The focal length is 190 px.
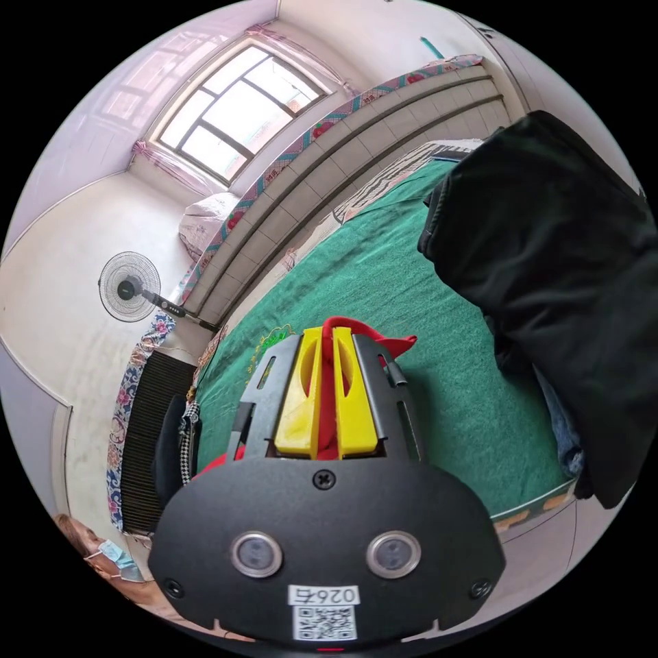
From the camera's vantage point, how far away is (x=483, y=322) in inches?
12.77

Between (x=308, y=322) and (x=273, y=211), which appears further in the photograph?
(x=273, y=211)

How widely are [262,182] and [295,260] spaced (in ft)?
3.44

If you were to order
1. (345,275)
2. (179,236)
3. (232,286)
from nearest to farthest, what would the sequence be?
(345,275)
(232,286)
(179,236)

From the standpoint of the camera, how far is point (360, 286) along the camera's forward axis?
0.61m

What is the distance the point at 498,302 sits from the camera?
0.682ft

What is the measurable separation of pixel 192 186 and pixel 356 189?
164.82 inches

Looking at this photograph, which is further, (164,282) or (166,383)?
(164,282)

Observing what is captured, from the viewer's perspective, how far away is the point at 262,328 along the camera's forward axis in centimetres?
99.1

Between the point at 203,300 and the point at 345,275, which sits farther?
the point at 203,300

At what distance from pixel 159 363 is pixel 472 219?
2581 millimetres

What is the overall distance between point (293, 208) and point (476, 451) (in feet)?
6.88

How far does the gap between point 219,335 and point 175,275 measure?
2.10 meters

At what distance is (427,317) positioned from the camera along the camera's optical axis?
422 mm

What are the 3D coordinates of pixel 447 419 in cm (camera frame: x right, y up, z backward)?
(22.4, -16.0, -30.4)

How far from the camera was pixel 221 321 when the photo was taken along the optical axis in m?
2.42

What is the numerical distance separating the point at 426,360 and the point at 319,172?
1885mm

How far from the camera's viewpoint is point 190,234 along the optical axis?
2689mm

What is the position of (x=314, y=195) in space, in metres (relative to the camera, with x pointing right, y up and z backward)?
(-0.151, 1.347, -1.577)

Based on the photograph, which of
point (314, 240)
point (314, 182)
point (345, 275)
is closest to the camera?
point (345, 275)

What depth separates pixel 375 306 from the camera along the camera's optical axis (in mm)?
539

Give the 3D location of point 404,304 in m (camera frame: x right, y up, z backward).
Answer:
(0.195, 0.078, -0.476)

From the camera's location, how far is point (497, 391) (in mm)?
260
